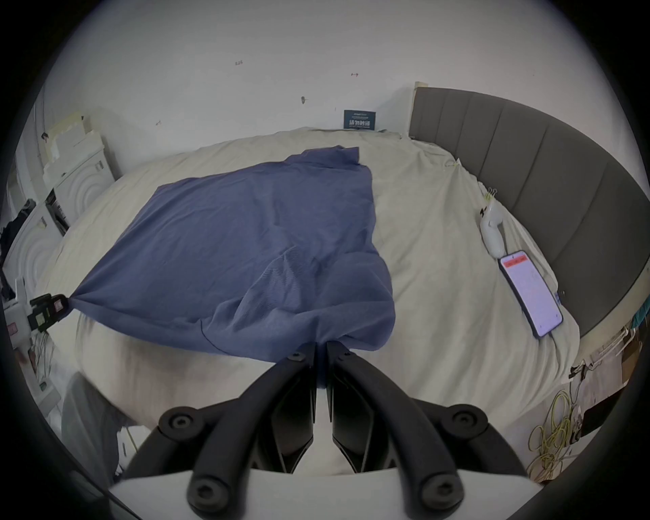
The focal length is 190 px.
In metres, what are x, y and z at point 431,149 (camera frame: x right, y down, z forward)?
(0.382, -0.400, 0.548)

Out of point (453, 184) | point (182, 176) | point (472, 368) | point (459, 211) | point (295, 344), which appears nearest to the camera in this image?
point (295, 344)

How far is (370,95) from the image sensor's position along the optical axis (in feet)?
2.524

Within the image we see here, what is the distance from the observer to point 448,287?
0.223 m

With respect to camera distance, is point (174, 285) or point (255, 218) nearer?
point (174, 285)

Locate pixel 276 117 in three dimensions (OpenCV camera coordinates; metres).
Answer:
(-0.271, -0.794, 0.853)

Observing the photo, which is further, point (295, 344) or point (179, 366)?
point (179, 366)

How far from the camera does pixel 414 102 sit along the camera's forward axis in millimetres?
687

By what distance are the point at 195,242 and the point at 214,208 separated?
8.1 cm

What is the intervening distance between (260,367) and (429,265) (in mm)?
250

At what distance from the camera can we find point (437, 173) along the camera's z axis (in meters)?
0.436

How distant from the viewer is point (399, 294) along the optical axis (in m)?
0.224

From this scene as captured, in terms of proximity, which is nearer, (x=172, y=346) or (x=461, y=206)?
(x=172, y=346)

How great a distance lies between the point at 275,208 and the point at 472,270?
324 millimetres

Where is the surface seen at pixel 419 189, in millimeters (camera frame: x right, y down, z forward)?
(208, -157, 375)

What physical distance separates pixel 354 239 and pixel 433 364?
7.03 inches

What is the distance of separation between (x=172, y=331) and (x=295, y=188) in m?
0.297

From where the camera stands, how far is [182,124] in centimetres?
77.5

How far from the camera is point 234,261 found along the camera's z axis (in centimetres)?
24.0

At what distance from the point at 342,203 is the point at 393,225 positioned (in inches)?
3.60

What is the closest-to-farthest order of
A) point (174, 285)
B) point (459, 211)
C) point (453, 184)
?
1. point (174, 285)
2. point (459, 211)
3. point (453, 184)

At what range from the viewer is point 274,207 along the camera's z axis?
0.295m

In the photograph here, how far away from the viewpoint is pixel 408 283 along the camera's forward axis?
0.763 feet
